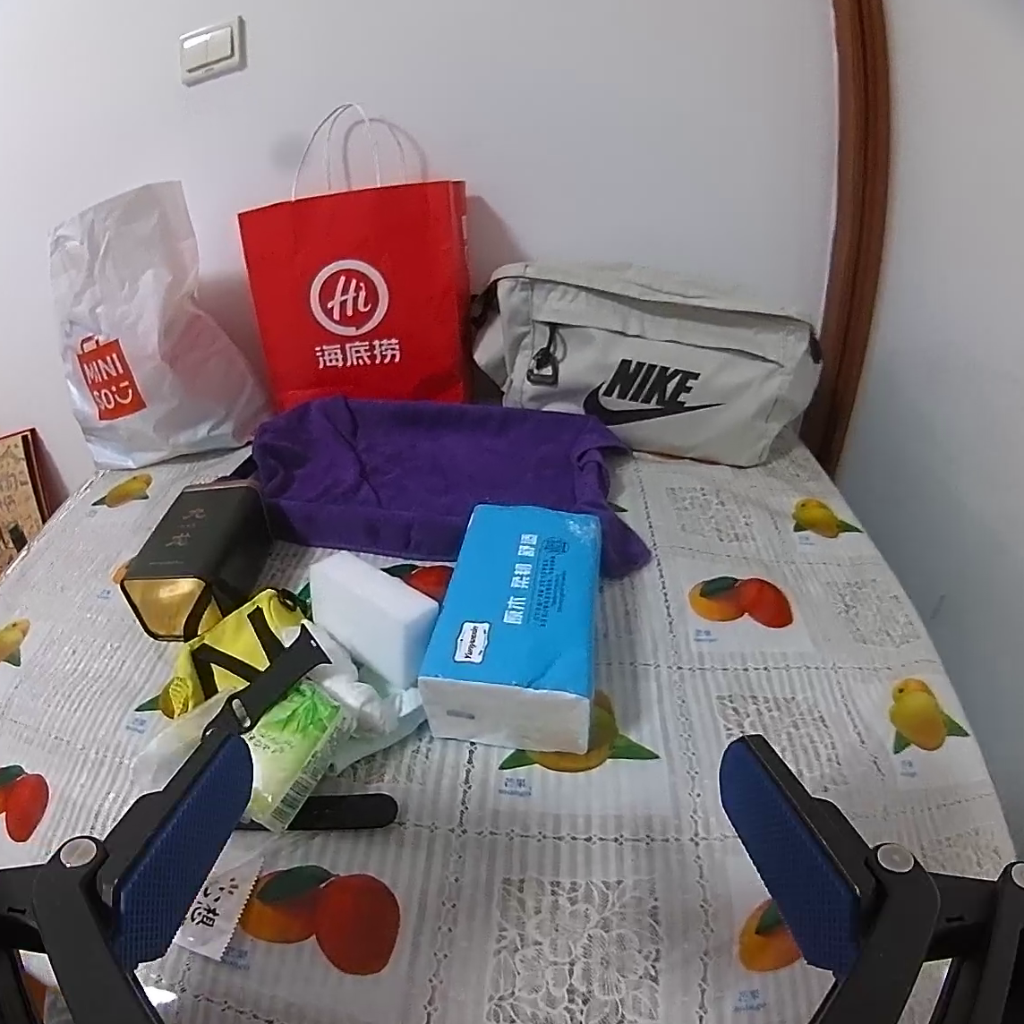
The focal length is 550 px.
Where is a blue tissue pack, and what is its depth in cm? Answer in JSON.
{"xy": [507, 669], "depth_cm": 26.9}
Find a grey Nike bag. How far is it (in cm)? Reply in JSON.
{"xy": [681, 371], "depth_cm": 48.8}
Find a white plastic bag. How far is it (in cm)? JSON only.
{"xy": [159, 387], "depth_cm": 48.5}
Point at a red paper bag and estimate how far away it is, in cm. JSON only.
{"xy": [358, 277], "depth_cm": 49.3}
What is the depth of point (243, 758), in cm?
10.2
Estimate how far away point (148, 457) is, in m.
0.557
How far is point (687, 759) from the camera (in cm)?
28.2
